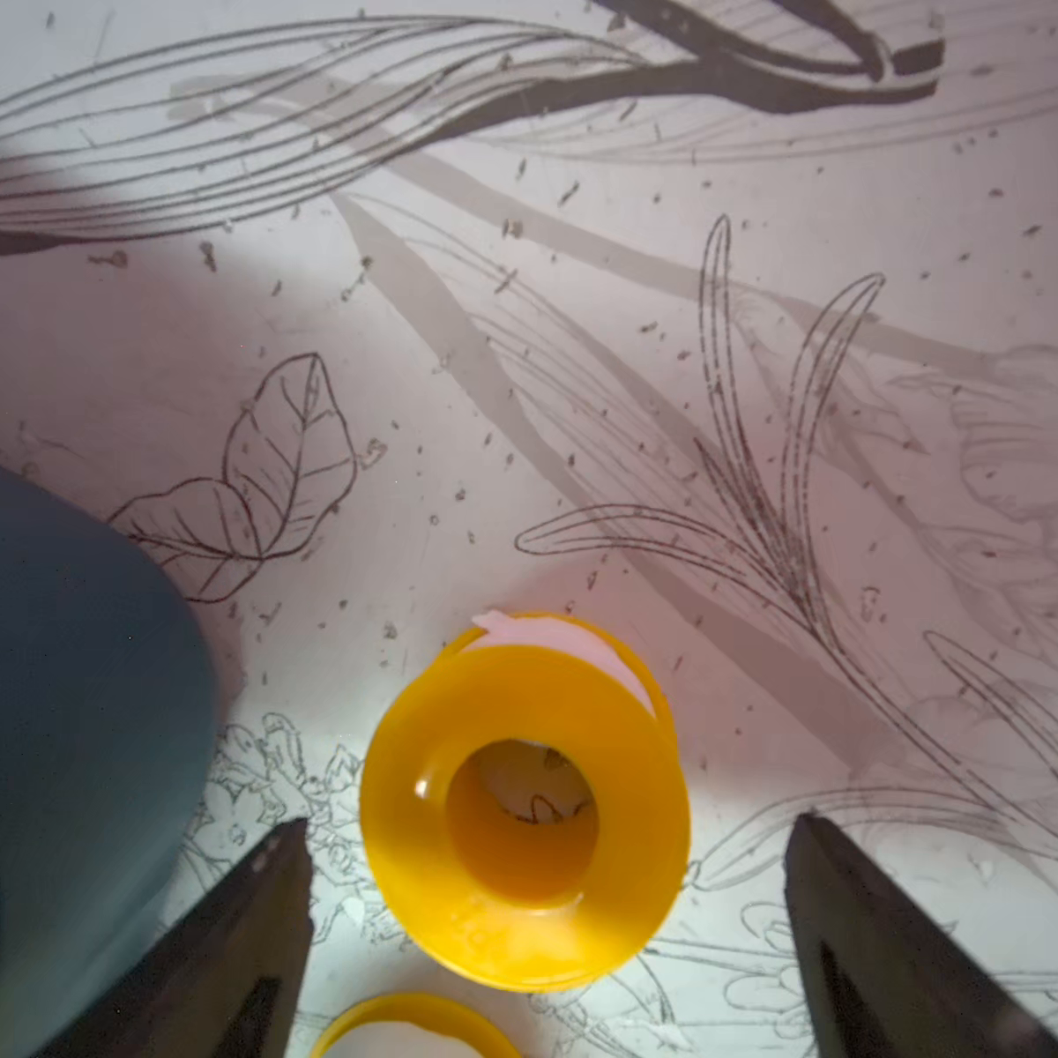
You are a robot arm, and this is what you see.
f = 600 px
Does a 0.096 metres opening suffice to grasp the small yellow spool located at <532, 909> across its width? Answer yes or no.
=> yes
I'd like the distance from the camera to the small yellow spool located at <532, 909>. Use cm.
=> 10.3 centimetres
